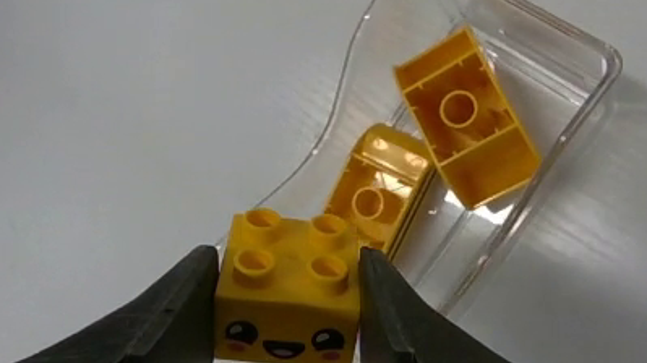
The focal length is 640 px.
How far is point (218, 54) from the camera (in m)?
0.320
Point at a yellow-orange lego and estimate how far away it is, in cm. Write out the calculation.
Position in the image: (484, 153)
Opposite edges: (429, 50), (505, 193)
Size in the image = sqrt((505 - 429)^2 + (193 - 50)^2) = 162 px
Actual size ≈ 5.9 cm
Distance from the camera = focal length * actual size / size in the image = 640 * 5.9 / 162 = 23.3 cm
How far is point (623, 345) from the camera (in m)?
0.230
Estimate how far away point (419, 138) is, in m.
0.269
